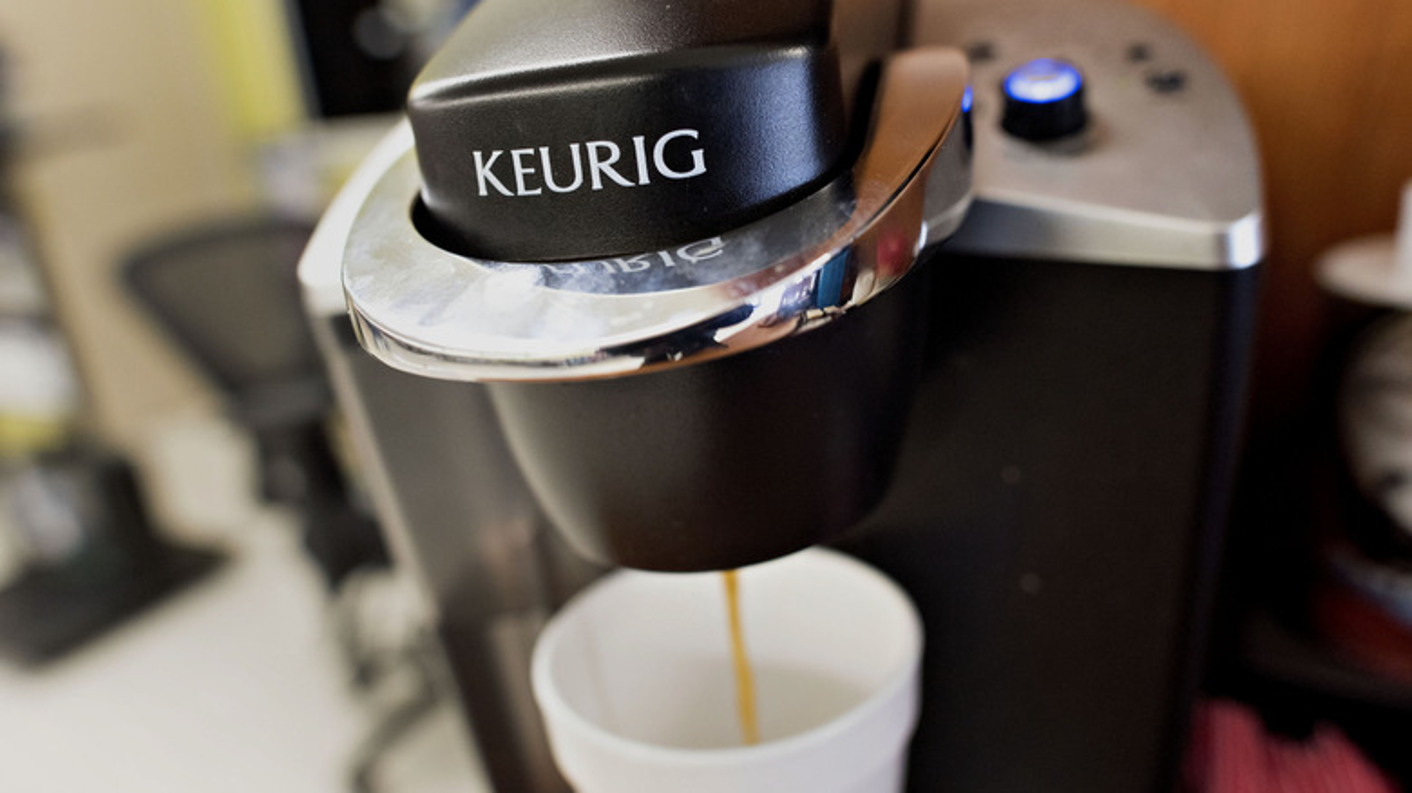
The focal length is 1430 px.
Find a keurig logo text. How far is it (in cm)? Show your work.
Pixel: (589, 165)
Edge pixels: (477, 176), (705, 154)
Span in the image = √((705 - 477)² + (176 - 154)²) = 229 px
True span ≈ 4.6 cm
Distance = focal length · true span / span in the image = 1430 · 4.6 / 229 = 28.7 cm
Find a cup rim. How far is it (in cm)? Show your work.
Pixel: (734, 754)
Edge pixels: (545, 717), (918, 667)
Span in the image = √((918 - 545)² + (717 - 667)²) = 376 px
True span ≈ 9.1 cm
Distance = focal length · true span / span in the image = 1430 · 9.1 / 376 = 34.6 cm
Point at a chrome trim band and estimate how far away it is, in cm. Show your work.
Pixel: (668, 283)
Edge pixels: (359, 337), (967, 185)
Span in the image = √((967 - 359)² + (337 - 185)²) = 627 px
True span ≈ 12.5 cm
Distance = focal length · true span / span in the image = 1430 · 12.5 / 627 = 28.5 cm
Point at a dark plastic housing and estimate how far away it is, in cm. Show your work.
Pixel: (723, 444)
Edge pixels: (534, 491), (911, 393)
Span in the image = √((911 - 534)² + (491 - 393)²) = 390 px
True span ≈ 8.6 cm
Distance = focal length · true span / span in the image = 1430 · 8.6 / 390 = 31.5 cm
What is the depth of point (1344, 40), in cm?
46.5
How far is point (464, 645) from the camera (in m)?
0.433
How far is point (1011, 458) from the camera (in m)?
0.375
